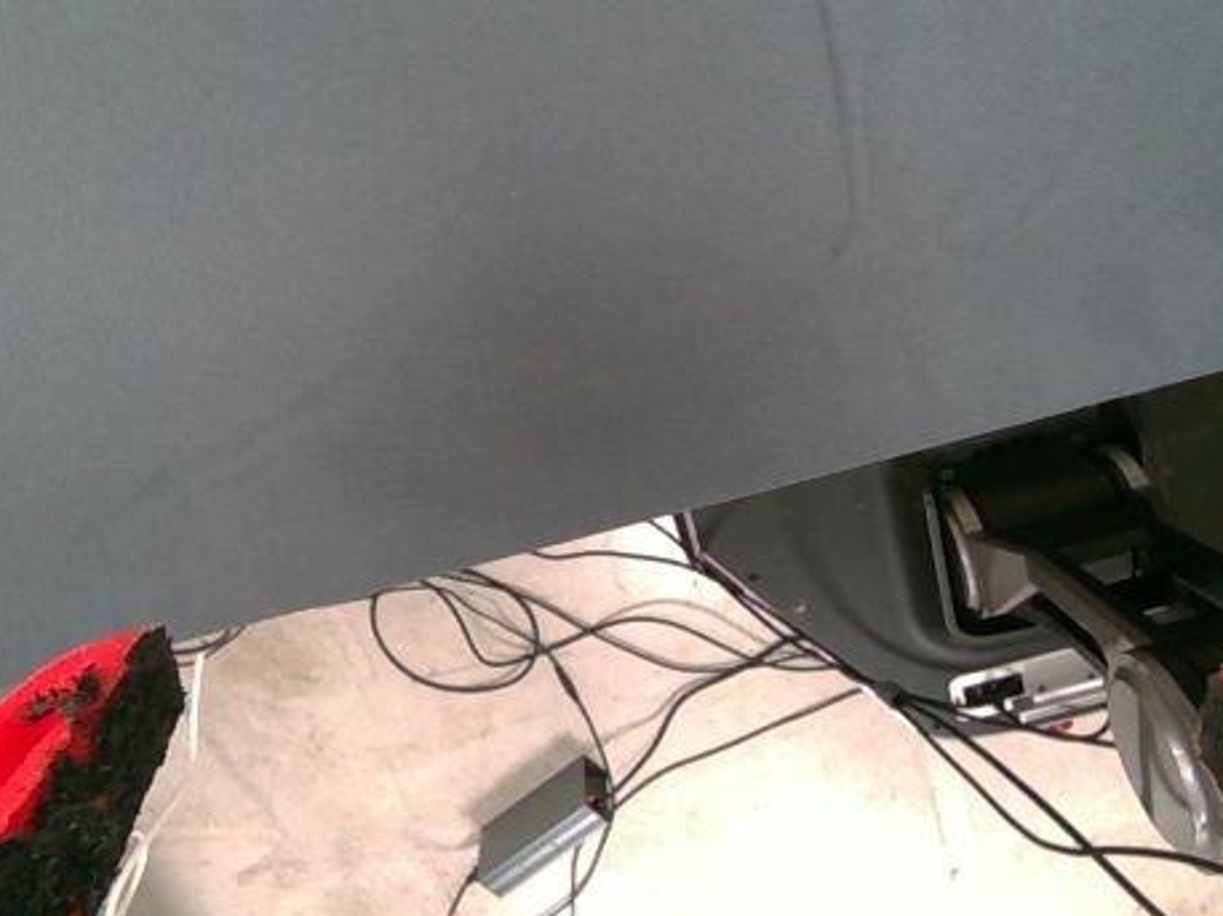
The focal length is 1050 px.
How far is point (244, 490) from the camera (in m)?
0.312
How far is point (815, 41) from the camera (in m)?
0.264
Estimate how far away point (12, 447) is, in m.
0.302
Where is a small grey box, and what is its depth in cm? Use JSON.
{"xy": [564, 807], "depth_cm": 161.1}
